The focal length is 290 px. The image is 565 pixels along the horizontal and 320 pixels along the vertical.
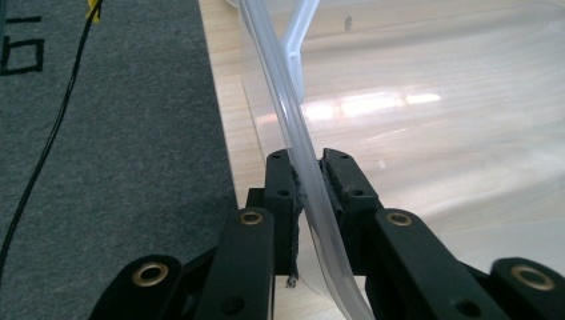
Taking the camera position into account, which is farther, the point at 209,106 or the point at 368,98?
the point at 209,106

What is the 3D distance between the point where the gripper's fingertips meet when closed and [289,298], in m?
0.084

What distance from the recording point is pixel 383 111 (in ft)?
0.673

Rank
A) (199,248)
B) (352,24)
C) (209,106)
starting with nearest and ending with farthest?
(352,24), (199,248), (209,106)

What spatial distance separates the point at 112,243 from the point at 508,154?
2.773 ft

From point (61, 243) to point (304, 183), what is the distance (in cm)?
89.1

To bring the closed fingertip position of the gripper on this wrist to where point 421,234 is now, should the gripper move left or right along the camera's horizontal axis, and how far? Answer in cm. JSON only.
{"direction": "right", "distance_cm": 2.3}

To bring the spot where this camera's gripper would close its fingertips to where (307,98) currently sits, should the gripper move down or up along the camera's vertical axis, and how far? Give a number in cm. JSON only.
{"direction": "up", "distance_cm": 5.1}

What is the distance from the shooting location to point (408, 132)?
20.2 centimetres

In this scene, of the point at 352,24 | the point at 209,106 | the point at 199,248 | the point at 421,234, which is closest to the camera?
the point at 421,234

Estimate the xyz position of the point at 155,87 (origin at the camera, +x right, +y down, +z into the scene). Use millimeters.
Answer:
(-400, -229, 905)

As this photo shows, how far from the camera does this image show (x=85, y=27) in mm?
923

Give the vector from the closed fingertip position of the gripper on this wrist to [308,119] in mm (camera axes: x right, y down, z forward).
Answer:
(8, -35, 83)

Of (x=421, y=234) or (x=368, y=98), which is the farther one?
(x=368, y=98)

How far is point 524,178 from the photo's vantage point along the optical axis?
202 mm

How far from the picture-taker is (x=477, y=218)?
188 millimetres

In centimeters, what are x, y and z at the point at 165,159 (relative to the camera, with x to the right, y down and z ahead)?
(-33.8, -0.3, 83.7)

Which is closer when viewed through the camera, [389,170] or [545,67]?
[389,170]

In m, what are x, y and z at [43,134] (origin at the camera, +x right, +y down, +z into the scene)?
(-0.681, -0.075, 0.816)

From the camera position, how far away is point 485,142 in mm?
207

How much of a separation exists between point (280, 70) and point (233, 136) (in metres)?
0.097

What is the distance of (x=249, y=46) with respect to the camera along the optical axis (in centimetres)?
21.0

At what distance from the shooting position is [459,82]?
222mm

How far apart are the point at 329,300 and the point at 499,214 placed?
12.8 centimetres

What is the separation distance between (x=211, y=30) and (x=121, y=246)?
727 mm

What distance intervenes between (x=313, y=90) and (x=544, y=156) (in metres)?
0.175

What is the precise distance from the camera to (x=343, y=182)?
0.284 feet
